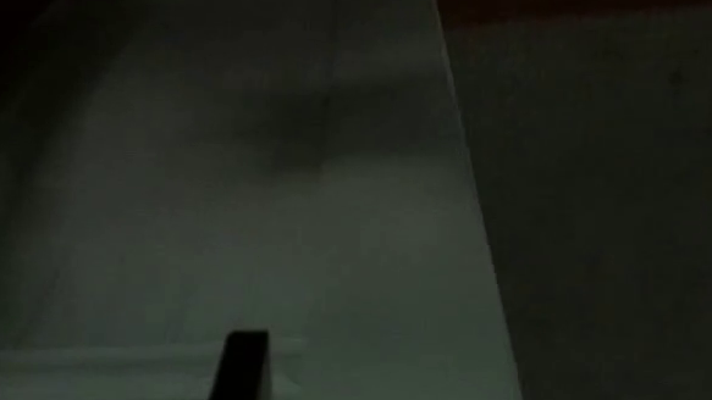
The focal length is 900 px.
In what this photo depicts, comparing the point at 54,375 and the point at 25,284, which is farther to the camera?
the point at 25,284

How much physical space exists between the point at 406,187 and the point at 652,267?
98.2cm

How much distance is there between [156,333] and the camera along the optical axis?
0.51 metres

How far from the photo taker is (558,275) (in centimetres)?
150.7

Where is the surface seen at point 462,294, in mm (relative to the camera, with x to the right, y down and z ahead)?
(61, 55, 518)

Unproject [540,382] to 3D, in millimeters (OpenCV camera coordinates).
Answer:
(335, 333, 1614)

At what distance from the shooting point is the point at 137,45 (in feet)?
3.18

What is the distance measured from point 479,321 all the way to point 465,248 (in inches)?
3.02

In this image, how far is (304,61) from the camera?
87.6 centimetres

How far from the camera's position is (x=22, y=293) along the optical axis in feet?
1.83

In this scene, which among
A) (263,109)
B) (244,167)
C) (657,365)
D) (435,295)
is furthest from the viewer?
(657,365)

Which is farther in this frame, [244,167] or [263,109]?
[263,109]

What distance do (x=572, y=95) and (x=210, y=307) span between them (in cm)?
96.0

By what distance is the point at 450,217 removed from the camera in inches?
23.44

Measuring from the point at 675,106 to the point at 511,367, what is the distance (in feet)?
3.35

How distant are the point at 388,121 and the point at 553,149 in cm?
72.3

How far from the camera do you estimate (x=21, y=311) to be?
543mm

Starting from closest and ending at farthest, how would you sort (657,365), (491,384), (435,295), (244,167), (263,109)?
(491,384), (435,295), (244,167), (263,109), (657,365)

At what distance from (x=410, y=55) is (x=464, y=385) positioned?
47.8 centimetres

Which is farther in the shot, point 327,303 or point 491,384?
point 327,303

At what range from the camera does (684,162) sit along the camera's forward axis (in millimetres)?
1410

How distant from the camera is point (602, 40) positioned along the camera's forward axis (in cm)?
132.7

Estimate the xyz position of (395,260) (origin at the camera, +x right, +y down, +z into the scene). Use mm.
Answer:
(24, 38, 555)
